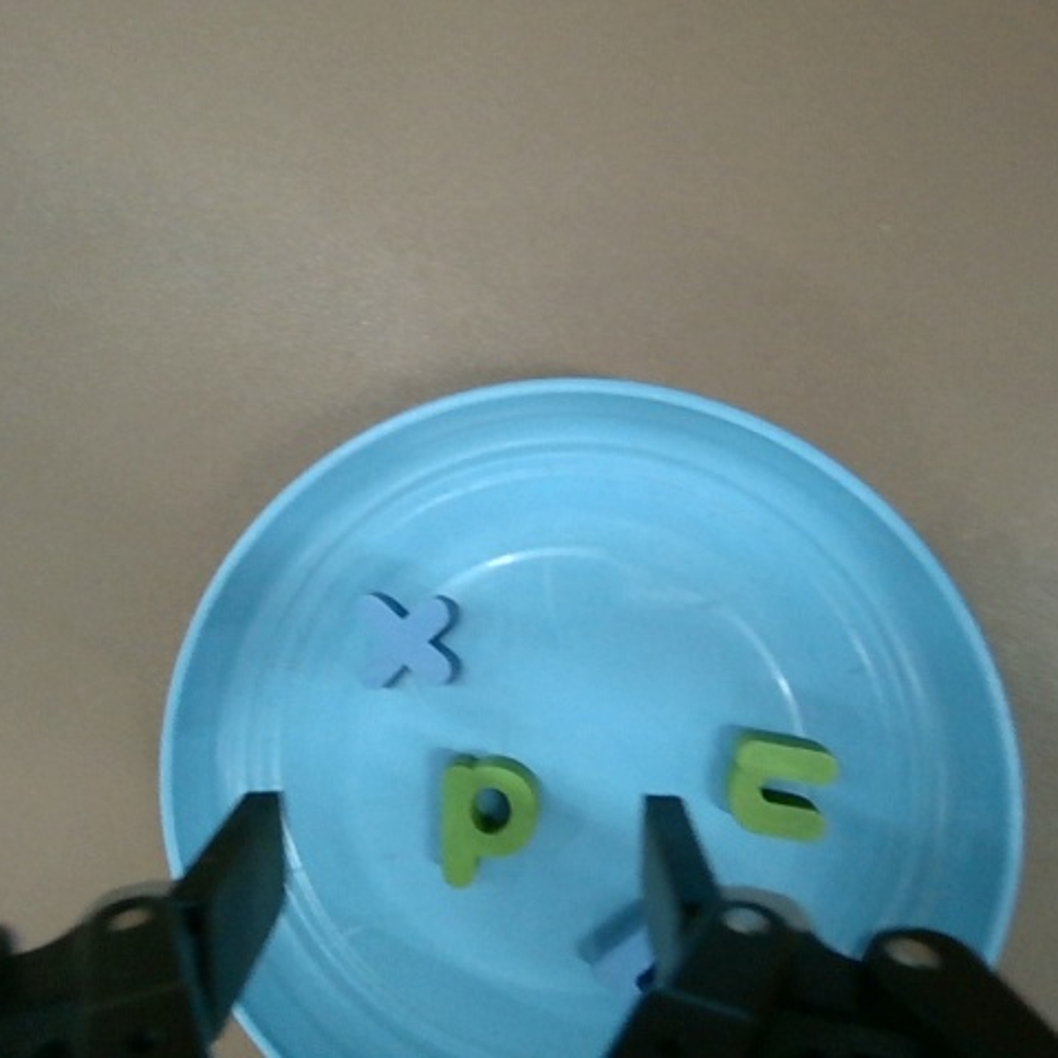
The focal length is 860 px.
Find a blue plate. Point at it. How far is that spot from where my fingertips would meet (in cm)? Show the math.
Where the fingertips would meet: pixel (460, 861), depth ≈ 16.4 cm
Blue plate: pixel (671, 578), depth ≈ 21.0 cm
Forward = object depth - fingertip depth = 21.0 - 16.4 = 4.6 cm
Right of the fingertips ≈ 4.9 cm
Down from the fingertips ≈ -5.2 cm
Total distance = sqrt(forward^2 + right^2 + down^2) = sqrt(4.6^2 + 4.9^2 + (-5.2)^2) = 8.5 cm
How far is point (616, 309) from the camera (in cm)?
21.2
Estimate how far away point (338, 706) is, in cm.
22.2
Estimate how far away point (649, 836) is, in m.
0.146
